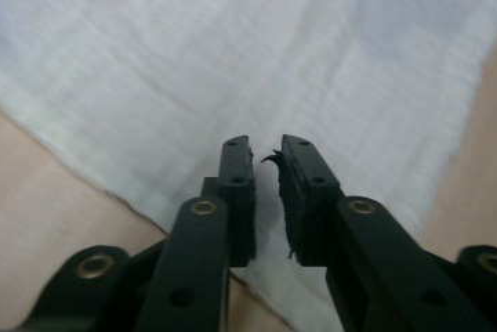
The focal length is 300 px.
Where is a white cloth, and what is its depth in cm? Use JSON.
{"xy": [133, 79], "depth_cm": 12.4}
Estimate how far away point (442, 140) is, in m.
0.134
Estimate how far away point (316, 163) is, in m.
0.088
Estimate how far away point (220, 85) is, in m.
0.128
